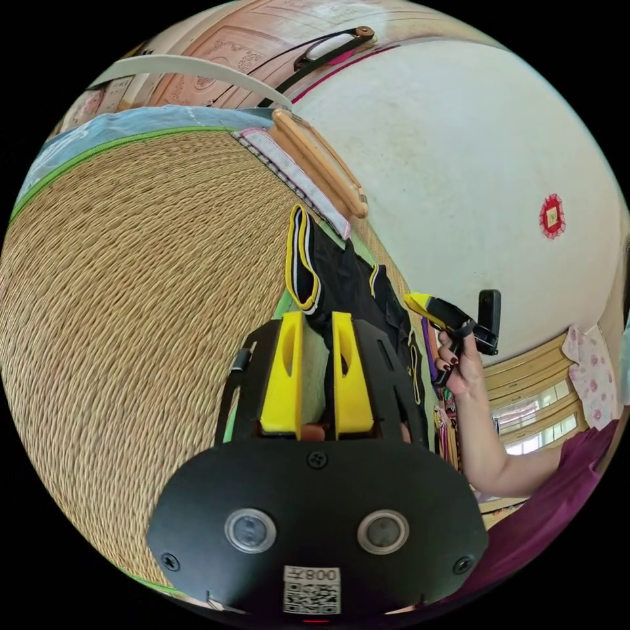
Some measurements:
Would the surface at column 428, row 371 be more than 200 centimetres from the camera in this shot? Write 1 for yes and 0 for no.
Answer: 0
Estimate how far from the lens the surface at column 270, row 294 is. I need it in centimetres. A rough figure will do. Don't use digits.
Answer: twenty-three centimetres
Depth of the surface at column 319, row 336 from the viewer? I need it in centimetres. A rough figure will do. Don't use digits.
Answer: twenty-eight centimetres
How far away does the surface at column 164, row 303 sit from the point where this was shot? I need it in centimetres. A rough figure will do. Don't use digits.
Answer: thirteen centimetres
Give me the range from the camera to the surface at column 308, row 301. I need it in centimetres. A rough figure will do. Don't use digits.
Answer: twenty-four centimetres
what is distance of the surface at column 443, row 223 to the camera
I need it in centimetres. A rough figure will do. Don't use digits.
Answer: seventy-eight centimetres
